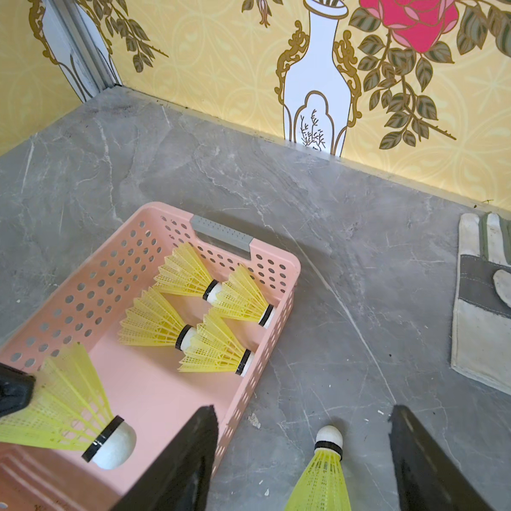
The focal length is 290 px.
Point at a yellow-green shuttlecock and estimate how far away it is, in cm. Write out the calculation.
Pixel: (67, 419)
Edge pixels: (33, 394), (110, 469)
Size in pixels = sqrt((110 - 33)^2 + (469 - 394)^2) = 107 px
True size: about 6.3 cm
Depth = focal length * true size / size in pixels = 290 * 6.3 / 107 = 17.1 cm
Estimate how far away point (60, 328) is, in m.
0.294
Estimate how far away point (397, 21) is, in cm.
38.3
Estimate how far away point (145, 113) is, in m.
0.609
